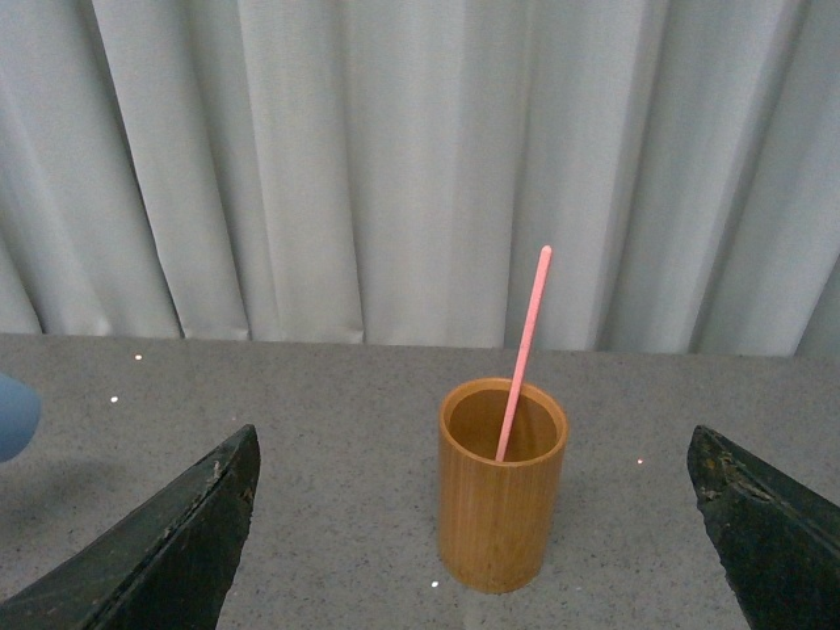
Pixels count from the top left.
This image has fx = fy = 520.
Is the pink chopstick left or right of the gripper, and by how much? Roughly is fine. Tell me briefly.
Close to 73 millimeters to the right.

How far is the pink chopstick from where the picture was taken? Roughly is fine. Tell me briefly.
Roughly 348 millimeters.

